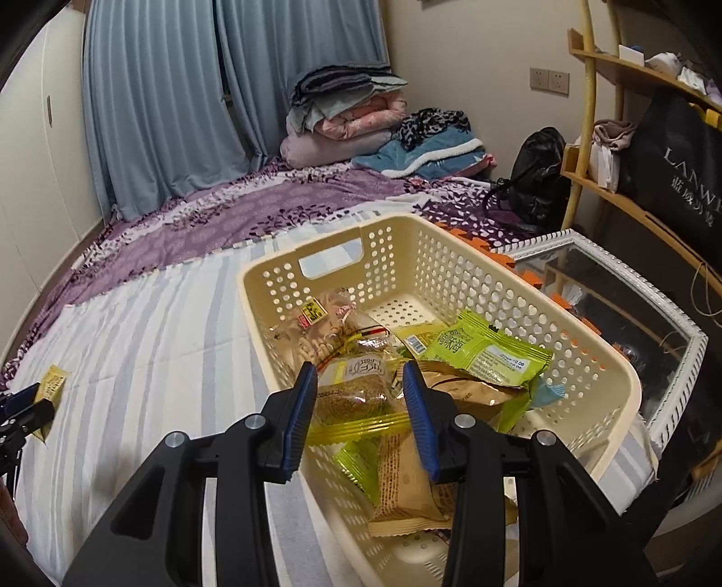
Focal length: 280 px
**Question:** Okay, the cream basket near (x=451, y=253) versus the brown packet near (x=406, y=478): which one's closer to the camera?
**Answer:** The brown packet.

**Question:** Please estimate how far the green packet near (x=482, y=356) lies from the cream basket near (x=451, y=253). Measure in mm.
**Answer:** 124 millimeters.

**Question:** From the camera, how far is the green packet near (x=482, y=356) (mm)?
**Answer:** 153 millimeters.

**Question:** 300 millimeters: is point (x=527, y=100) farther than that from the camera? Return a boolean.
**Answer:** True

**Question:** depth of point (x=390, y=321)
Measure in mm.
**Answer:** 312 millimeters.

